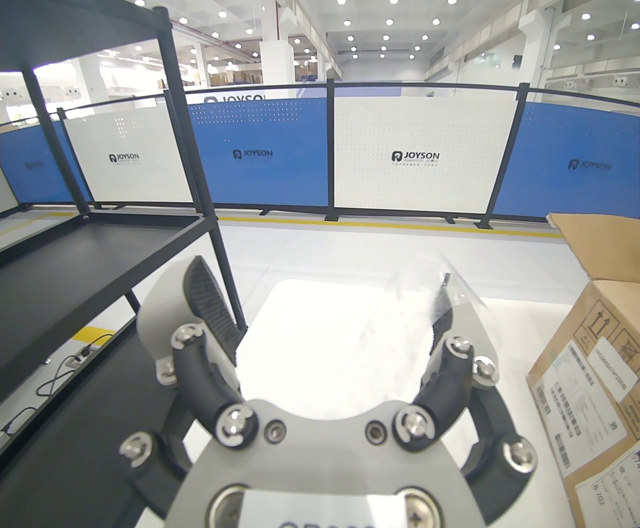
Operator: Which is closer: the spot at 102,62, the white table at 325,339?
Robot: the white table at 325,339
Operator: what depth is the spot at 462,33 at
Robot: about 3.89 metres
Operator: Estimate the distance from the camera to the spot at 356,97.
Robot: about 1.90 metres
